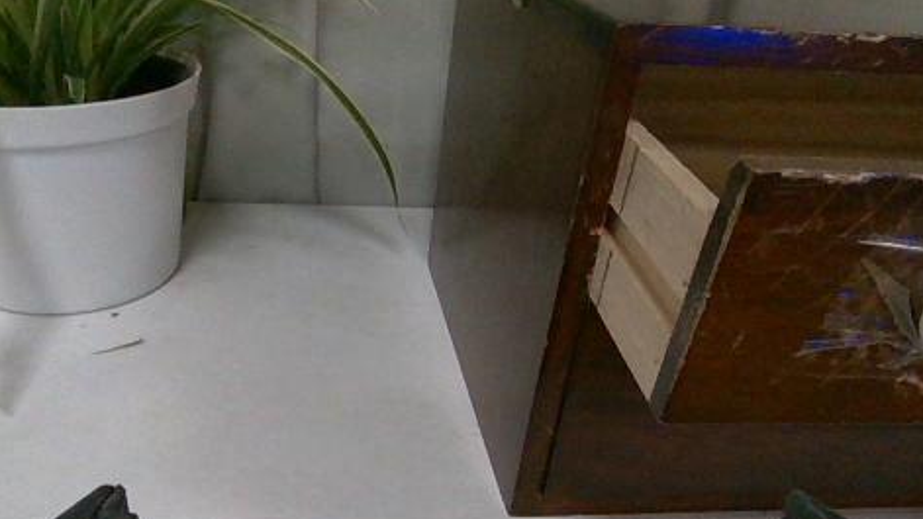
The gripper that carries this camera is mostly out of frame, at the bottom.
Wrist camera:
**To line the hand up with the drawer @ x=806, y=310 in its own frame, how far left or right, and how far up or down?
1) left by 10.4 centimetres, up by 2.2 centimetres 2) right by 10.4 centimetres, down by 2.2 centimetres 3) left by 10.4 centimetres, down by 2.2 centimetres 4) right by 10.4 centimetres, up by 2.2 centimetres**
2

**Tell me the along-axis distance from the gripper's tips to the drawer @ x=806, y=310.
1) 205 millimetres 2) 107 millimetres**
2

